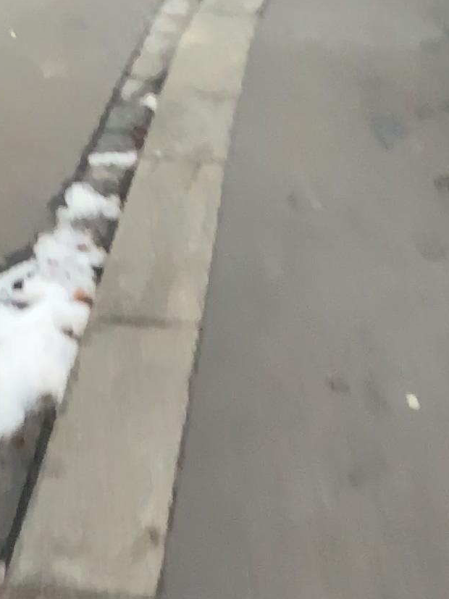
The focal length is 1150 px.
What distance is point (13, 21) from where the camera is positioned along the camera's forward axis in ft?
14.0

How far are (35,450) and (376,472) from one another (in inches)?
25.8

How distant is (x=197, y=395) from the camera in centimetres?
220

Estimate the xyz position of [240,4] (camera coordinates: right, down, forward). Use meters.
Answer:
(0.07, -1.14, 4.54)

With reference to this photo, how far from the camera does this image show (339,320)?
245cm

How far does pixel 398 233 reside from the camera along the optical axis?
2.81 meters

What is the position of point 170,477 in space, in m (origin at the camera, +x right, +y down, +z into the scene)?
(-0.09, 0.31, 2.00)

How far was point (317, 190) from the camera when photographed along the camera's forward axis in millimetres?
3012

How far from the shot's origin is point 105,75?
3.88 metres

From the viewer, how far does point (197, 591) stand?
1.75m

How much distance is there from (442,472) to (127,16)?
2860 mm

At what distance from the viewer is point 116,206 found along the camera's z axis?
301 centimetres

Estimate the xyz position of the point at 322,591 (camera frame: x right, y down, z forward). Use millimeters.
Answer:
(153, 455, 1762)

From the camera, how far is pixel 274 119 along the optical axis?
3.44 metres
